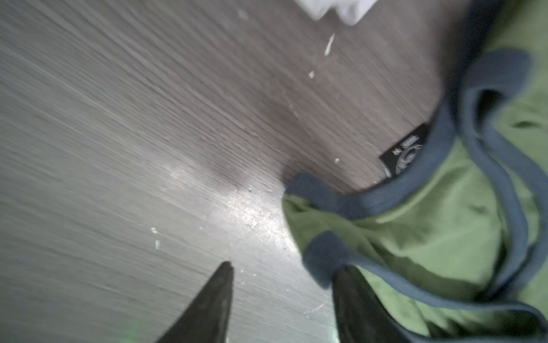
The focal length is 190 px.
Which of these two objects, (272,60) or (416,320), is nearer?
(272,60)

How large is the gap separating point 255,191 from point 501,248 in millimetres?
234

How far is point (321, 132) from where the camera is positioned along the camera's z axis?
0.409ft

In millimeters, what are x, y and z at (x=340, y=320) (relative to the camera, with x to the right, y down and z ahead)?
(27, 62, 82)

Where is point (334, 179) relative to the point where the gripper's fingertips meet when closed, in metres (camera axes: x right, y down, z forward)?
(0.041, -0.043, 0.043)

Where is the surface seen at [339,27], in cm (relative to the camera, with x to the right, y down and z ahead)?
(3.5, -7.3, 10.7)

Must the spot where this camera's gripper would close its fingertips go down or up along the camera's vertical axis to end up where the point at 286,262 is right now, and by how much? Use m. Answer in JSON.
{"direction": "down", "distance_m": 0.021}

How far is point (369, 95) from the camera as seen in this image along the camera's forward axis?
0.398 ft

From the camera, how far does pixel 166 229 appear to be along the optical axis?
13.1 cm

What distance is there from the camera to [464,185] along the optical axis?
150 millimetres

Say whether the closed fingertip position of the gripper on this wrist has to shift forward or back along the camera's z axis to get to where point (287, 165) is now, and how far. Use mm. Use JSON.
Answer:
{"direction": "forward", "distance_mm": 34}

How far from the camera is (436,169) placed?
5.68 inches

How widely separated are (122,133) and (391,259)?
20.7cm

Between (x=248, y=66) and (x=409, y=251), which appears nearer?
(x=248, y=66)

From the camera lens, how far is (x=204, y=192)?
0.415 ft

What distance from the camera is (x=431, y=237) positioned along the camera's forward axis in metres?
0.153

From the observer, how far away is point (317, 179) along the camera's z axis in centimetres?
13.4

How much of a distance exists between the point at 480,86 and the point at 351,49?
76 millimetres

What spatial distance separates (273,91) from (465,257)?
21.5 centimetres

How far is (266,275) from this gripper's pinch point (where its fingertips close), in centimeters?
7.0

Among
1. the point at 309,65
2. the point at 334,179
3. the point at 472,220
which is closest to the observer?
the point at 309,65

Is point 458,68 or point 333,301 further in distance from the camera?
point 458,68

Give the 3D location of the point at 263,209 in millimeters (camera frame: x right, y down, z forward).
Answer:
(-10, 28, 136)

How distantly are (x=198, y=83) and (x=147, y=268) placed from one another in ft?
0.418

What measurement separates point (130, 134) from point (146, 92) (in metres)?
0.025

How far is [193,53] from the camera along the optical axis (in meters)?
0.102

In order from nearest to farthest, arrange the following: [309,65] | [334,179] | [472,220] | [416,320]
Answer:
[309,65] < [334,179] < [472,220] < [416,320]
